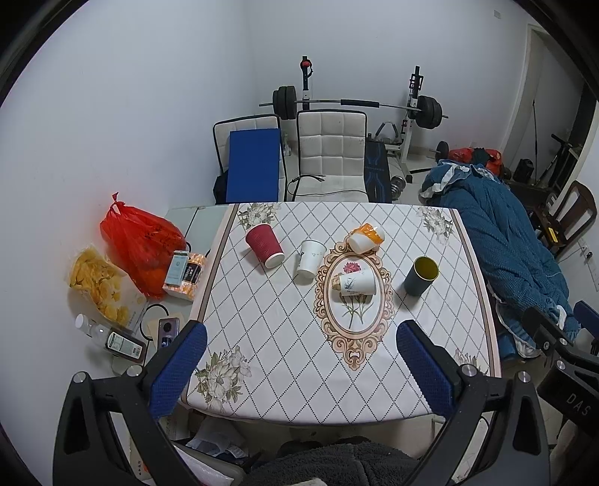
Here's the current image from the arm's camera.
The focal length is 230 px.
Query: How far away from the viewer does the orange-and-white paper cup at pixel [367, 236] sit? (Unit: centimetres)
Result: Maybe 62.0 centimetres.
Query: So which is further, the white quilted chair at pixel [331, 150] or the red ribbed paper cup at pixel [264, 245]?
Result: It would be the white quilted chair.
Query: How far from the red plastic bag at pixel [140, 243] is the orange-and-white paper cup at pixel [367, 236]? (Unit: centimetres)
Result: My estimate is 65.3 centimetres.
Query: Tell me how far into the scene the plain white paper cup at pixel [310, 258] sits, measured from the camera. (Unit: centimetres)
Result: Depth: 60.1 centimetres.
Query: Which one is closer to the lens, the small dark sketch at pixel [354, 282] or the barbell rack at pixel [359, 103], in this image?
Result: The closer one is the small dark sketch.
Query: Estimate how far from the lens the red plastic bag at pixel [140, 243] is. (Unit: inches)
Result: Its depth is about 21.7 inches.
